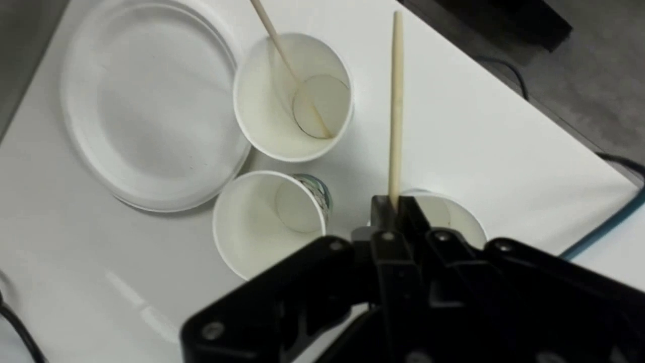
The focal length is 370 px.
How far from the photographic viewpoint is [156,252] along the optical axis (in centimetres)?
43.0

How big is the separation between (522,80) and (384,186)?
948 millimetres

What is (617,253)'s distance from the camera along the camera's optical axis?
330 mm

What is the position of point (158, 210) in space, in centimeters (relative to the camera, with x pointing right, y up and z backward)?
(-18.0, -3.0, -40.1)

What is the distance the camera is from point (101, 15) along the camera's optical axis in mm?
379

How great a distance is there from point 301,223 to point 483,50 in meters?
0.986

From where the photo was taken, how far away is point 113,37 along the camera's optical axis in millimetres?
393

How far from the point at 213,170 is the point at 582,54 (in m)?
1.132

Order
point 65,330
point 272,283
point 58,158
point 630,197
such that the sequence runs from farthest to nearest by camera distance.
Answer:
point 65,330
point 58,158
point 630,197
point 272,283

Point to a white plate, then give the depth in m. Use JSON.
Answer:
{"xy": [155, 96], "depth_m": 0.399}

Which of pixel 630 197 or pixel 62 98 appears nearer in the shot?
pixel 630 197

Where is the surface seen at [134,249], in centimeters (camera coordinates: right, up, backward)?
(-22.5, -7.9, -43.6)

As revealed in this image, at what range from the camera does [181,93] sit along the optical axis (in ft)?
1.287

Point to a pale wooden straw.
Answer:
(397, 111)

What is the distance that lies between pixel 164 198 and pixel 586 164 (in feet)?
1.357

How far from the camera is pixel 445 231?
13.0 cm

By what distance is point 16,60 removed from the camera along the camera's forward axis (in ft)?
1.324

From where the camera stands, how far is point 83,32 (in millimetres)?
385

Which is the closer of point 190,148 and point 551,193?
point 551,193
